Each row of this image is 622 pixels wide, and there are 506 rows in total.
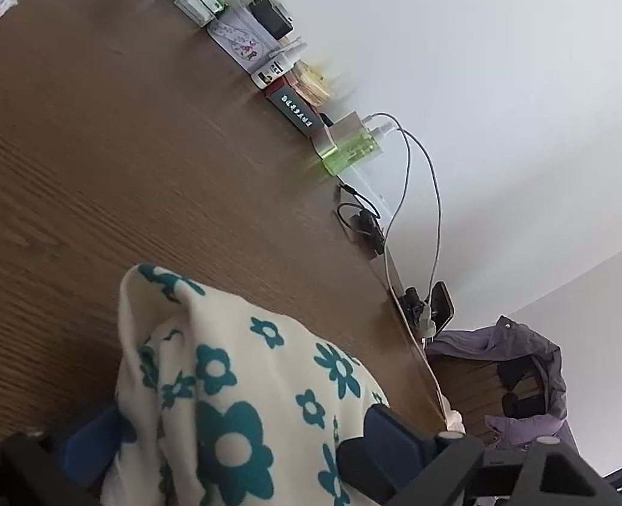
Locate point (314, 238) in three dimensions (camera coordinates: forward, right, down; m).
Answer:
(0.465, 0.003, -0.015)

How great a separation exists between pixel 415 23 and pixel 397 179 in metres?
0.34

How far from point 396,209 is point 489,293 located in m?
0.50

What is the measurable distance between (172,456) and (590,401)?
1.38 meters

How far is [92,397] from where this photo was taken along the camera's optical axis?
14.8 centimetres

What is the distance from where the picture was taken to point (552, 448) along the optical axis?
3.29 inches

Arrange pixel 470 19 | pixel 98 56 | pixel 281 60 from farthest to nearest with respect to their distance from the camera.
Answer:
pixel 470 19 → pixel 281 60 → pixel 98 56

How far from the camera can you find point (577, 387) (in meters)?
1.14

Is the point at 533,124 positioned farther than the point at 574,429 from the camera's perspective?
No

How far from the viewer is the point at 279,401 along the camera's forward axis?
0.13 meters

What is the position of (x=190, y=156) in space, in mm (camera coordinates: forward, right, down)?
(324, -89, -74)

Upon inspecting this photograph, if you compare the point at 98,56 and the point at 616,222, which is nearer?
the point at 98,56

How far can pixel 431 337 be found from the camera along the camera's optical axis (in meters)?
0.61

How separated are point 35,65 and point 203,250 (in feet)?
0.52

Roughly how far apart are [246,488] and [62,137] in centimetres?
19.9

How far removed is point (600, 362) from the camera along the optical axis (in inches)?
44.51

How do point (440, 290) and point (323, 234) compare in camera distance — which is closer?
point (323, 234)

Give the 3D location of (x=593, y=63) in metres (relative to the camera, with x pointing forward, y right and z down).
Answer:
(0.759, 0.617, -0.419)

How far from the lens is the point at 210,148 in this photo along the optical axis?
360 mm

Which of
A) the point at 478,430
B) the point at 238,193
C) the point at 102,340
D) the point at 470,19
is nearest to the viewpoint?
the point at 102,340

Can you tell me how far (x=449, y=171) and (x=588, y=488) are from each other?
0.92m

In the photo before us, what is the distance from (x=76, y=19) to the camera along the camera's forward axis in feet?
0.94

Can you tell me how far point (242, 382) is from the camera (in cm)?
12.3
